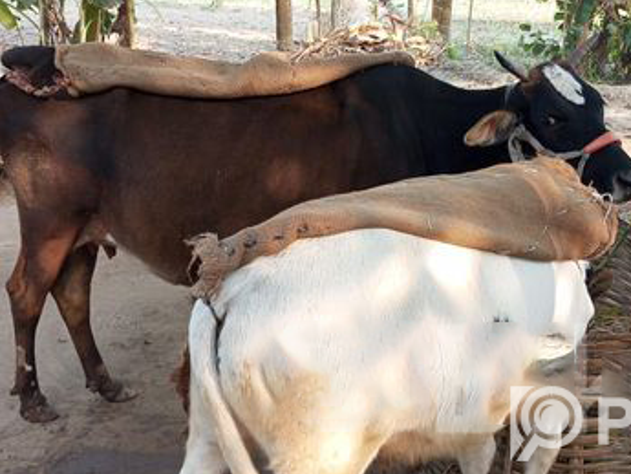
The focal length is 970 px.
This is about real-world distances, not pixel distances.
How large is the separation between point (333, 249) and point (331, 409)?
1.24ft

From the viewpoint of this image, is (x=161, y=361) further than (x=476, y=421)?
Yes

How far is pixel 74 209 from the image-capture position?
4039mm

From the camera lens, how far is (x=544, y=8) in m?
21.8

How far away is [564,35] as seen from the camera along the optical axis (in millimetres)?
13329

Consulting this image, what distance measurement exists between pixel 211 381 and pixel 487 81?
969 cm

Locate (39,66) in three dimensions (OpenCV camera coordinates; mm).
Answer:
(-1129, -696, 4044)

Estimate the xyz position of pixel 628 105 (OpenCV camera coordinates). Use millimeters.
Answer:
(3486, -1469, 10709)

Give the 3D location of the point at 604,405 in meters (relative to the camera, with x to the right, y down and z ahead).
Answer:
(0.95, 0.55, 3.15)

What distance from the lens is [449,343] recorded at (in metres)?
2.37

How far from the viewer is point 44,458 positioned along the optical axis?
4012 millimetres

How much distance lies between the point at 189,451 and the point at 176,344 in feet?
8.52

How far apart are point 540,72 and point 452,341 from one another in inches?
79.8

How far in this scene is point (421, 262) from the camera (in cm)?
240

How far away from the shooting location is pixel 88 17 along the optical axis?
976cm

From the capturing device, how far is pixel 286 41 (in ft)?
37.4

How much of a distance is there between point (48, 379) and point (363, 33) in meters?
7.46

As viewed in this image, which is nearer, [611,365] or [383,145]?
[611,365]

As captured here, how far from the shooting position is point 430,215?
248 centimetres

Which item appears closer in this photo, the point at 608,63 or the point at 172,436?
the point at 172,436

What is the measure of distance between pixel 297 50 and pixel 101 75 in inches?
289

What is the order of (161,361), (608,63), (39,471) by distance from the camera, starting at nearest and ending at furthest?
(39,471) < (161,361) < (608,63)

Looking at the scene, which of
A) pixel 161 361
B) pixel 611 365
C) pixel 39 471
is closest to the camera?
pixel 611 365
